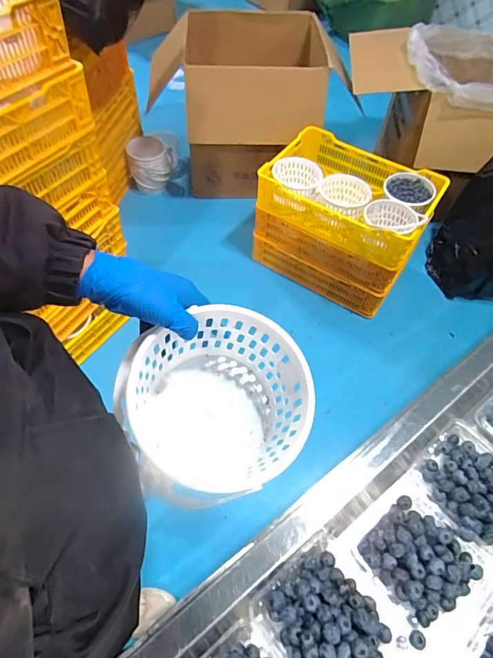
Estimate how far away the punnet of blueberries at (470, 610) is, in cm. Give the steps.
Edge pixels: (413, 472), (413, 657)
True span ≈ 19.8 cm
Apparent span = 657 - 472 = 185 px
Focal length ≈ 420 px
Distance from the camera = focal length * true span / apparent span = 420 * 19.8 / 185 = 45.0 cm
